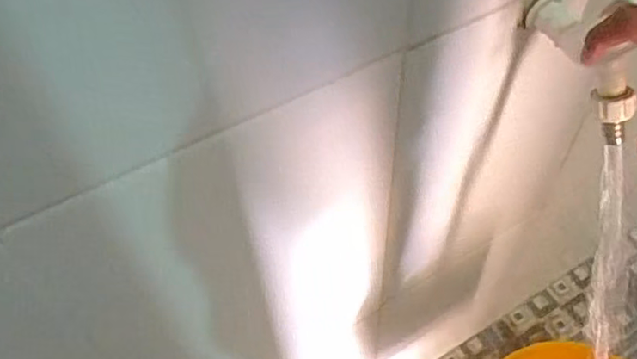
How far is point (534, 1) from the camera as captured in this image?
1.388ft

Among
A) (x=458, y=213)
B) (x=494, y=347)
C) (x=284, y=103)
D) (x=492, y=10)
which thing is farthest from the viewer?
(x=494, y=347)

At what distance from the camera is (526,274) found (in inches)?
40.91

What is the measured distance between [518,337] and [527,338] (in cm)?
1.5

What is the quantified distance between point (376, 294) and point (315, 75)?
36.6 cm

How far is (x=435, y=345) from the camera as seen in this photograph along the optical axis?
1.018m

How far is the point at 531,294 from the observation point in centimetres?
106.5

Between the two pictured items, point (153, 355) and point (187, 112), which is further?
point (153, 355)

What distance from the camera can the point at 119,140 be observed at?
1.077ft

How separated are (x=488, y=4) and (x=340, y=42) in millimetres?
114

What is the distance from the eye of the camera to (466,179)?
592 millimetres

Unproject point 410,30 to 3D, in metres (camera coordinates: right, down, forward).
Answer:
(0.057, -0.091, 0.378)

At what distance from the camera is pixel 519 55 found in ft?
1.551

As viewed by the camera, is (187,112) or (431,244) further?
(431,244)

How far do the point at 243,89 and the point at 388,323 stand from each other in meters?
0.491

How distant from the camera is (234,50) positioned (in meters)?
0.334

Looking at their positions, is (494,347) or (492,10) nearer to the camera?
(492,10)

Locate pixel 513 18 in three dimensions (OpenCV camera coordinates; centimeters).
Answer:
(13.9, -11.4, 43.1)

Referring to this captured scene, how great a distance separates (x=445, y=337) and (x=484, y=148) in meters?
0.548

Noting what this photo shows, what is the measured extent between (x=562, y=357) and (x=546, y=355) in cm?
1.8

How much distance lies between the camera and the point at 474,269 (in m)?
0.796

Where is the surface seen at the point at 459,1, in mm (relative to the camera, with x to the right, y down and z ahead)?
(89, -111, 382)

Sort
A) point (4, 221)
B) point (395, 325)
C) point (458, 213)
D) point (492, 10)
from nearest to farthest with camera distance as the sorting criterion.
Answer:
point (4, 221), point (492, 10), point (458, 213), point (395, 325)
